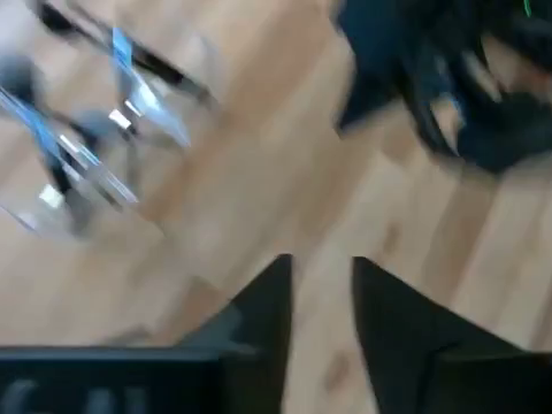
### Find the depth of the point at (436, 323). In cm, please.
Around 6.5cm.

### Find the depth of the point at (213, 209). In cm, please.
Around 30.8cm.

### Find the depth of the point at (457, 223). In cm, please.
Around 32.9cm.

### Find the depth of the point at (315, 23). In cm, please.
Around 35.1cm.

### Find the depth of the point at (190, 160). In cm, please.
Around 31.3cm.

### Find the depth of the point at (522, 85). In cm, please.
Around 38.7cm.

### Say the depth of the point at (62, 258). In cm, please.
Around 28.8cm.

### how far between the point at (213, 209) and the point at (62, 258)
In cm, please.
Around 11.8cm.

